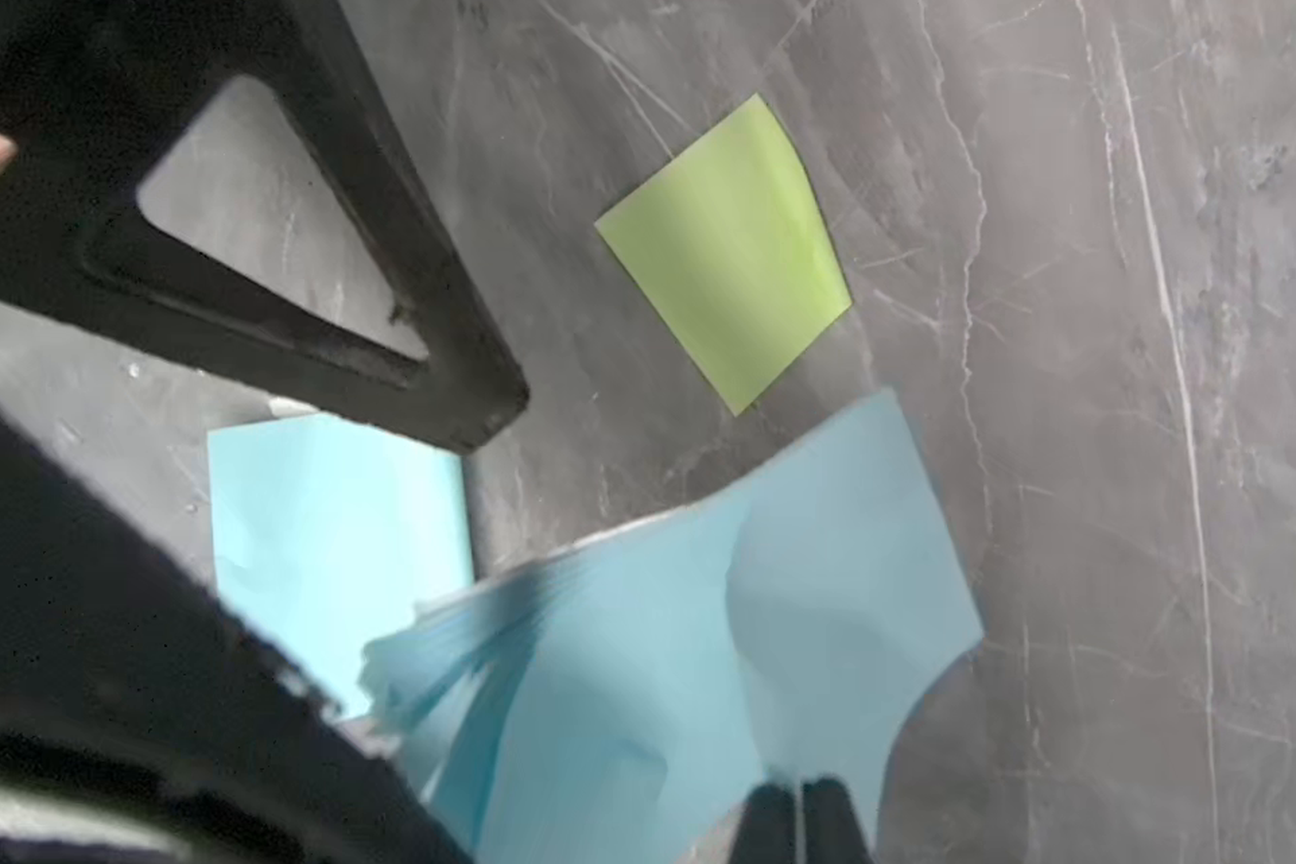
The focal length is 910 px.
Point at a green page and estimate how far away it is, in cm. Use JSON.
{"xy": [732, 252], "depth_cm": 30.4}
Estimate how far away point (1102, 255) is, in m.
0.378
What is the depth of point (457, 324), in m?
0.131
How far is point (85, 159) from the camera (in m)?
0.114
